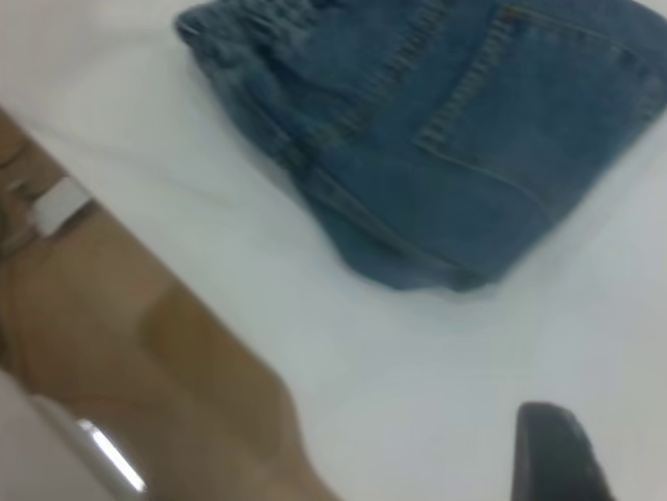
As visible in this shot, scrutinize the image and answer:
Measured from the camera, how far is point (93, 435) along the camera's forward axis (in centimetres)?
45.5

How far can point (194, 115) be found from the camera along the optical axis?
0.522 metres

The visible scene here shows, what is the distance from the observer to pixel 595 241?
1.594ft

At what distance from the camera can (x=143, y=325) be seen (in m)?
0.475

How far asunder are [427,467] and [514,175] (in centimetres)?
18.4

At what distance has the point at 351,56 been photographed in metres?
0.522

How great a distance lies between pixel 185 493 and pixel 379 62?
287 mm

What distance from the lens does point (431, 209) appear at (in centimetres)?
48.8

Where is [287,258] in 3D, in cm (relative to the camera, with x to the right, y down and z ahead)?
(-2.8, 0.5, 48.7)

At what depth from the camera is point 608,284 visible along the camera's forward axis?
476mm

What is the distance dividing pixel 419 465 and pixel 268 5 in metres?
0.309

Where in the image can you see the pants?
(448, 93)

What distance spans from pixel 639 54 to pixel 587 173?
0.090 metres

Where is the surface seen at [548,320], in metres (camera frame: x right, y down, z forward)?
(0.127, 0.041, 0.470)

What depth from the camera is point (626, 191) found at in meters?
0.497
